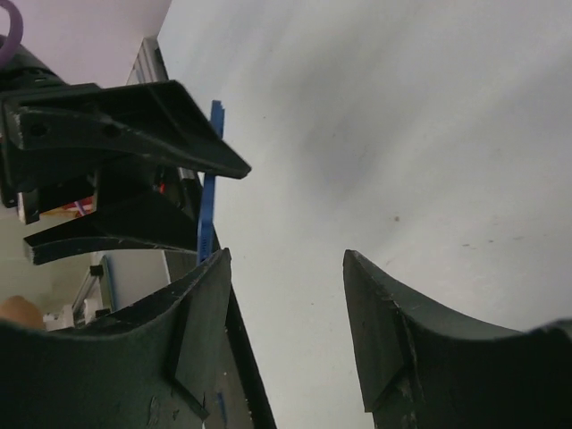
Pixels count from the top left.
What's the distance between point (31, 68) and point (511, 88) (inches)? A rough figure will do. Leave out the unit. 12
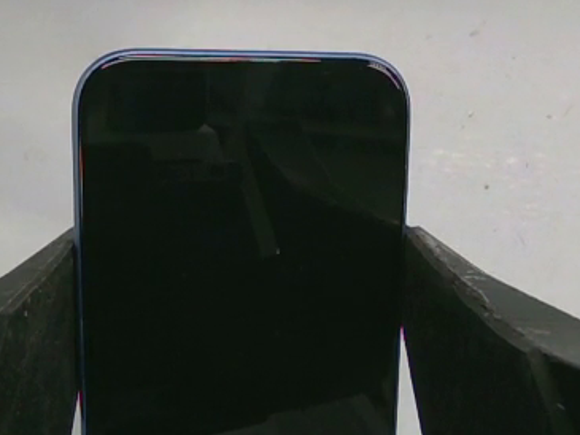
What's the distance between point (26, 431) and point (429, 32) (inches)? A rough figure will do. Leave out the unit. 10
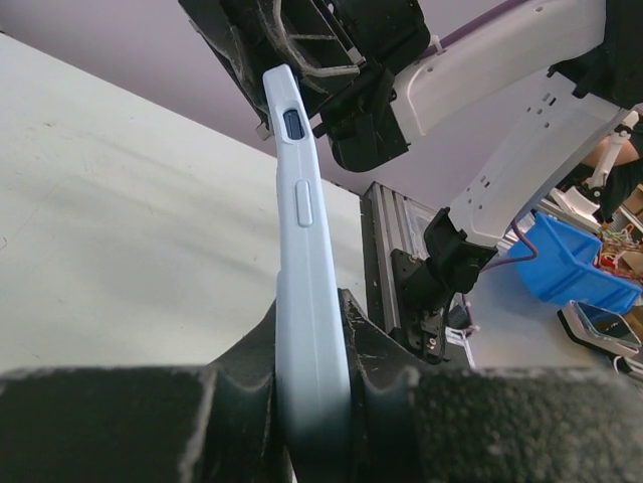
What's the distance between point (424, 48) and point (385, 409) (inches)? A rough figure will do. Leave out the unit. 13
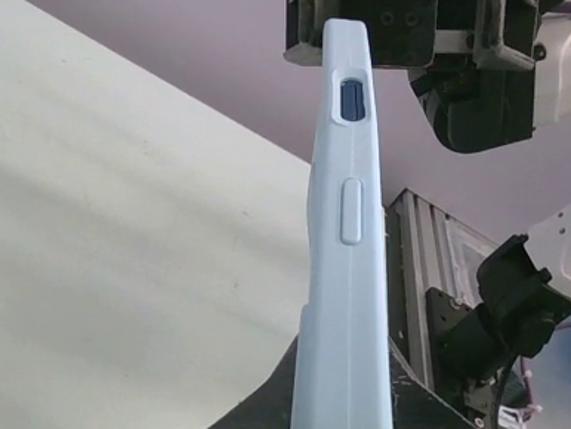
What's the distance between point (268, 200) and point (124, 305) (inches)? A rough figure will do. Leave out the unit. 10
